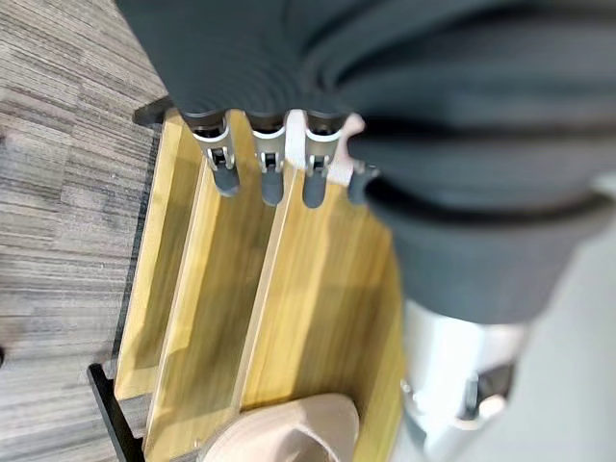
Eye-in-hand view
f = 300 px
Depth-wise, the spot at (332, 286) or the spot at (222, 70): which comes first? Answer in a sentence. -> The nearer to the camera, of the spot at (332, 286) and the spot at (222, 70), is the spot at (222, 70).
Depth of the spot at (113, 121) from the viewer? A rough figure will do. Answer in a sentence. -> Relative to the camera, the spot at (113, 121) sits at a depth of 53 cm.
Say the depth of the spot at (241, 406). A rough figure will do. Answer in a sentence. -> The scene depth at the spot at (241, 406) is 31 cm.
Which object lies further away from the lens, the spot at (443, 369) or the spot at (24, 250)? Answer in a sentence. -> When the spot at (443, 369) and the spot at (24, 250) are compared by camera distance, the farther is the spot at (24, 250).
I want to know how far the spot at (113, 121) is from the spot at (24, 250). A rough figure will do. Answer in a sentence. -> The distance from the spot at (113, 121) to the spot at (24, 250) is 26 cm.
